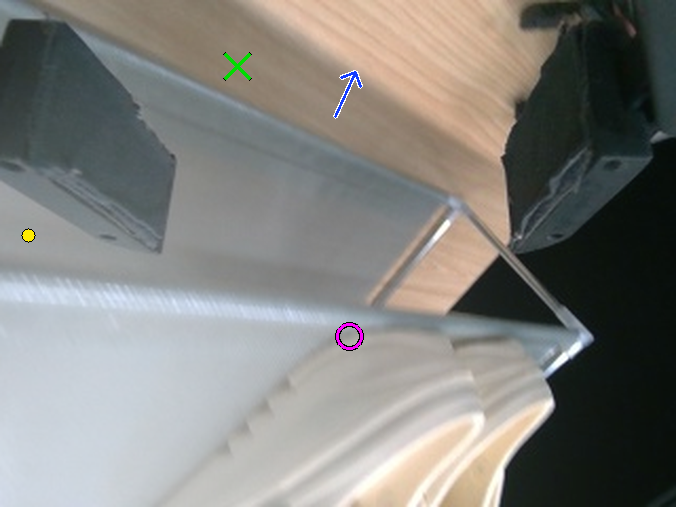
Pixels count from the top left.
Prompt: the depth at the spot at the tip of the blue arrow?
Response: around 34 cm

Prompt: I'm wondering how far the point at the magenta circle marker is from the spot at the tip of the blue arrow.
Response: around 21 cm

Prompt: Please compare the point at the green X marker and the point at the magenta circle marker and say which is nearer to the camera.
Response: the point at the magenta circle marker

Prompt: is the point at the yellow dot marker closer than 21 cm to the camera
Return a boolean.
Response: false

